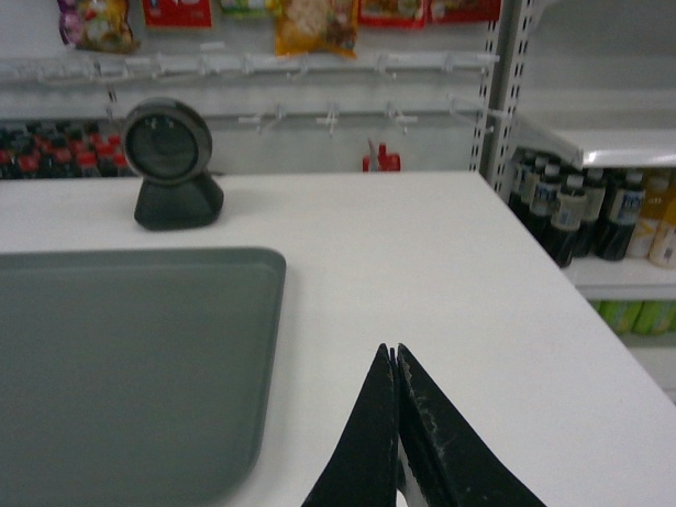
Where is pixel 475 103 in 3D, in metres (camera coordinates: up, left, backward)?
(0.369, -0.339, -1.077)

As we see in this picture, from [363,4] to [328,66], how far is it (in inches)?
5.81

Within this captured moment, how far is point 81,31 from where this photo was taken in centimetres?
94.4

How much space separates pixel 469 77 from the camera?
1056mm

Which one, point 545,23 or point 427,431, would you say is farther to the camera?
point 545,23

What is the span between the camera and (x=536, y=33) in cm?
101.0

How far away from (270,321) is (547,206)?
0.837 metres

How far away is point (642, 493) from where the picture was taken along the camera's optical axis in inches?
8.99

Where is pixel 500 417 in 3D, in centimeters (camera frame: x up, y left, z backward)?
(-10.4, -10.4, -27.5)

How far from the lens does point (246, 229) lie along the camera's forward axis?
20.21 inches

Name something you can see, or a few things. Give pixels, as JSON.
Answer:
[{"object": "shelf", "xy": [614, 151]}]

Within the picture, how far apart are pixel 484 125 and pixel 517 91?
10.8 cm

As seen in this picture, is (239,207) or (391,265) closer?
(391,265)

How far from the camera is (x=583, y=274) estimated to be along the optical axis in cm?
96.7

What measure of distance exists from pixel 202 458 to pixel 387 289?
212 mm

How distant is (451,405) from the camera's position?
8.0cm

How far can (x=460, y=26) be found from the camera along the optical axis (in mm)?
998
